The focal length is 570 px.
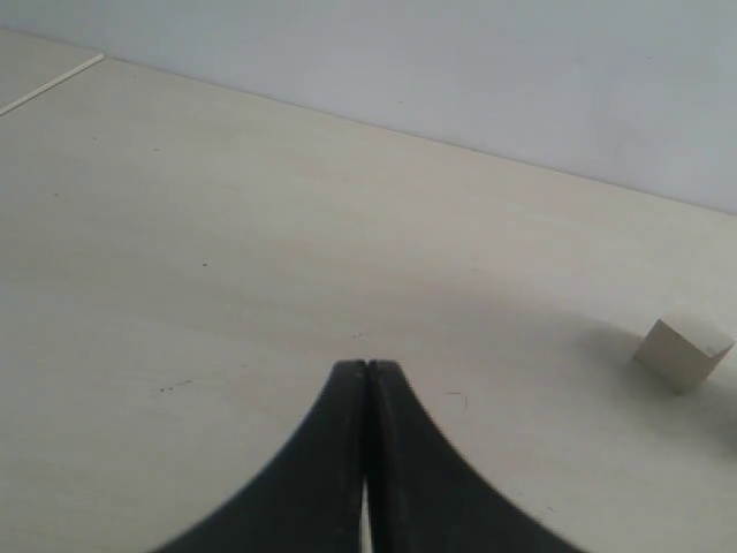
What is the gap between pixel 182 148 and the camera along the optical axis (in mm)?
547

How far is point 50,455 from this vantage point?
28.1cm

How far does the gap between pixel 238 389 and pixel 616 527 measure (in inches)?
8.70

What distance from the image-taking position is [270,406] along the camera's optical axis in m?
0.327

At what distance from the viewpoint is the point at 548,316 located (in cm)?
44.4

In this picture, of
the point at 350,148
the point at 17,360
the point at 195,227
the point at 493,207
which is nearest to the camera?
the point at 17,360

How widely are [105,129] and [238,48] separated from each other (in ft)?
0.617

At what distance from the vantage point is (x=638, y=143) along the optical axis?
63.4cm

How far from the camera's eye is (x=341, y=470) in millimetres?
76

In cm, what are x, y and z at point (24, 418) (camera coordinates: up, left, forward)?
(-8.6, 17.5, 29.4)

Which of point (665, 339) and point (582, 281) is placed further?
point (582, 281)

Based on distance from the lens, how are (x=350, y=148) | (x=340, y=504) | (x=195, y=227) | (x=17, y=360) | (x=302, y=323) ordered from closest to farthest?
(x=340, y=504)
(x=17, y=360)
(x=302, y=323)
(x=195, y=227)
(x=350, y=148)

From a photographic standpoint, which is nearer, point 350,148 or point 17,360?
point 17,360

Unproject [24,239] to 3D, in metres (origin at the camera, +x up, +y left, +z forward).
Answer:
(0.008, 0.240, 0.403)

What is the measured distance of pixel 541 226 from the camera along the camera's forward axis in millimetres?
555

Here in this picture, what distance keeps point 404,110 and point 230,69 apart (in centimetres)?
21.1

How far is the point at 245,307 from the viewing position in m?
0.389

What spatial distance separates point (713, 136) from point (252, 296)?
526mm

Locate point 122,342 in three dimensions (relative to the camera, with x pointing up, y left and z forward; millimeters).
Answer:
(-55, 147, 345)

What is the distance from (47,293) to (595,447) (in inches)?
14.02

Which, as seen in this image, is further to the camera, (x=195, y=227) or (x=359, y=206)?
(x=359, y=206)

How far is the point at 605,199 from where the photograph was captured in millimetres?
629

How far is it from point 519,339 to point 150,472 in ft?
0.852
